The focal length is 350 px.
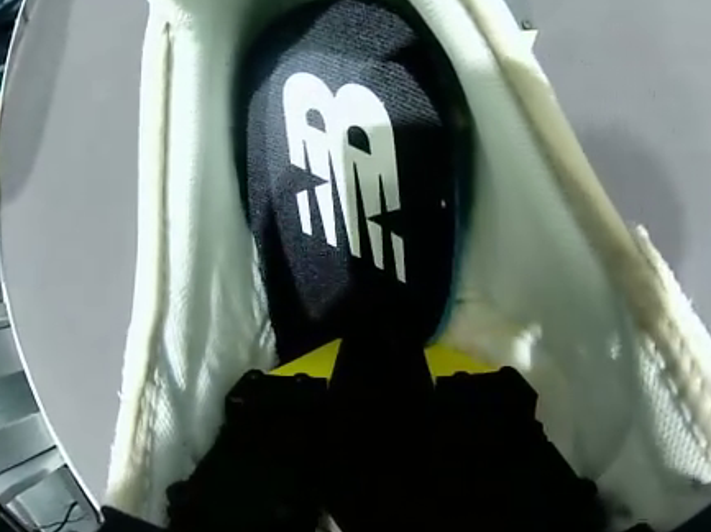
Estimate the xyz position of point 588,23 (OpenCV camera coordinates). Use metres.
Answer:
(0.111, -0.111, 0.107)

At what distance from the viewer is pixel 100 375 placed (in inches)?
6.87

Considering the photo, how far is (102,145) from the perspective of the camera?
159mm

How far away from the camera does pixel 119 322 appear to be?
165mm

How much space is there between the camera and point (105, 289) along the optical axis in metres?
0.17

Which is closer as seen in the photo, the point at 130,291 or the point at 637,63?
the point at 637,63

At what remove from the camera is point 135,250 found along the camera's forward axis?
158 mm

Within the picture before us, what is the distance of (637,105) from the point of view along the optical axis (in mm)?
107

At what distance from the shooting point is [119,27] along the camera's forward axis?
0.15 m

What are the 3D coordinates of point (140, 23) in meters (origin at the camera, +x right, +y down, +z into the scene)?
(-0.143, -0.146, 0.150)

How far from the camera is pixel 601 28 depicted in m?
0.11

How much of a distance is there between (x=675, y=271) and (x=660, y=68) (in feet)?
0.34

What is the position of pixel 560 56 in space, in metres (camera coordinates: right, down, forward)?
(0.090, -0.090, 0.113)

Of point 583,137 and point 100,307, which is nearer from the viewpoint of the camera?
point 583,137

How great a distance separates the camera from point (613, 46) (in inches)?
4.17

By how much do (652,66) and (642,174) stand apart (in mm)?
61

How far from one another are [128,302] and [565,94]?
0.784 ft

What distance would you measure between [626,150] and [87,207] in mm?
289

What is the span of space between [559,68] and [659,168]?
6.7 centimetres

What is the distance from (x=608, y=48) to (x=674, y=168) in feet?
0.22
